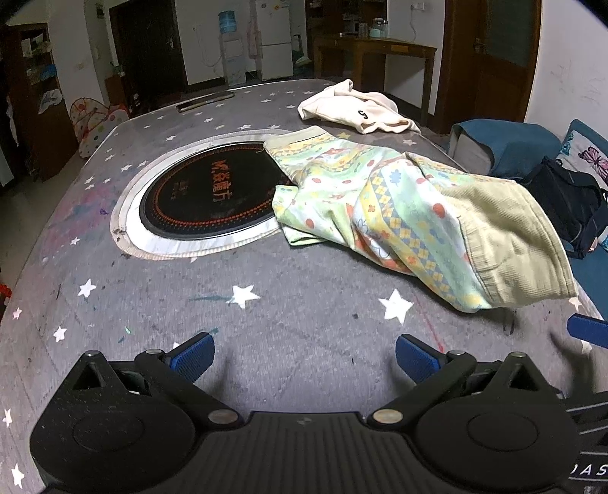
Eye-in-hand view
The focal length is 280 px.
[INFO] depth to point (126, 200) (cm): 34
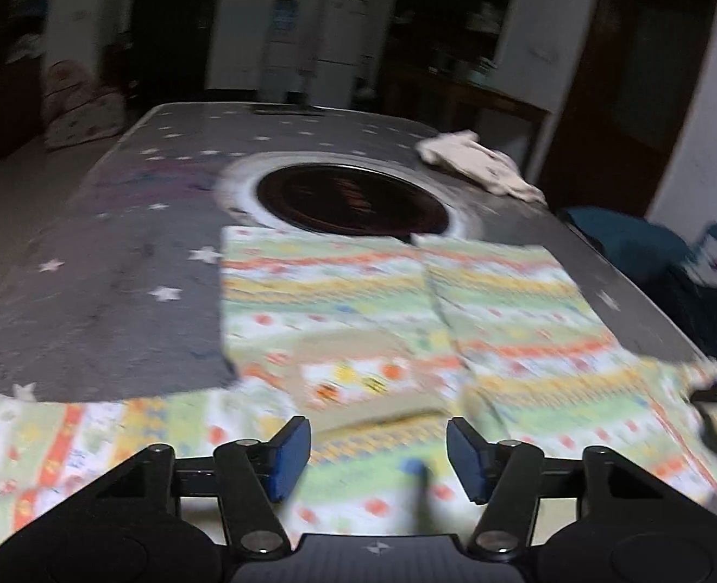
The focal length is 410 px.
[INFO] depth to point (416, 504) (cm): 16
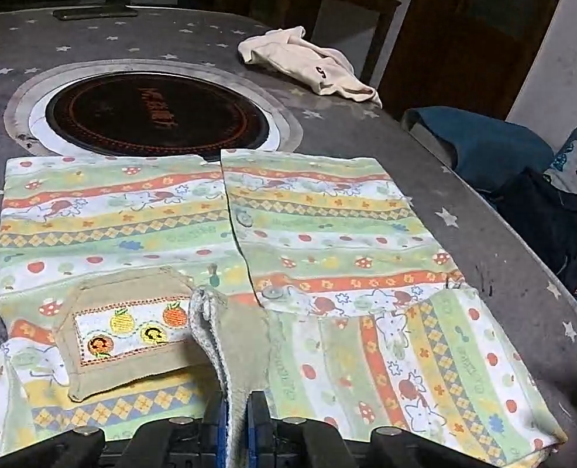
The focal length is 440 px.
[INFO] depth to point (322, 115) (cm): 53
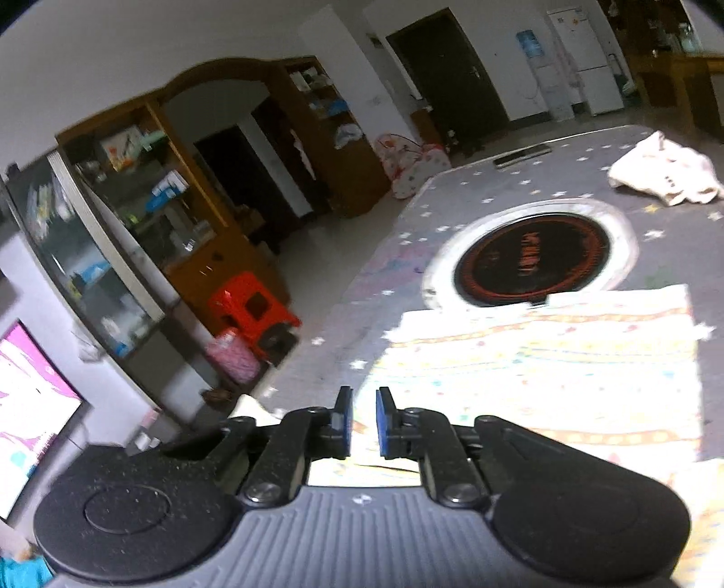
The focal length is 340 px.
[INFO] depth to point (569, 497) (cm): 5
